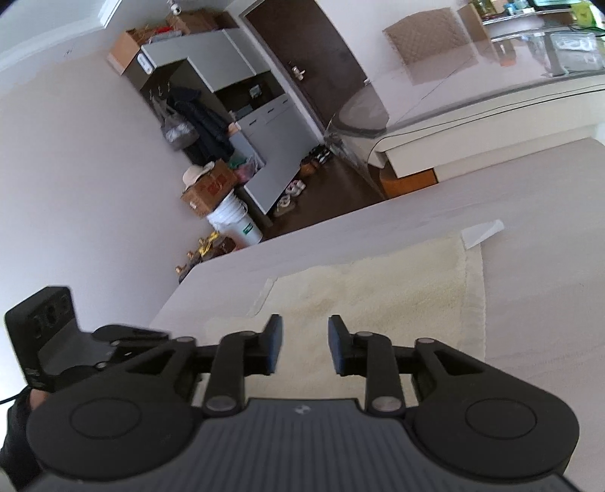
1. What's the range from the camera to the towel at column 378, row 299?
0.8 ft
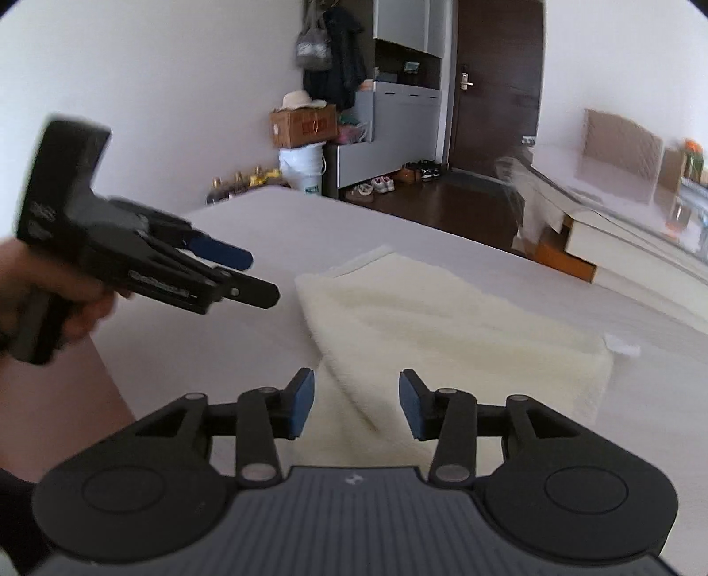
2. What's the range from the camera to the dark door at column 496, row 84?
8.3 ft
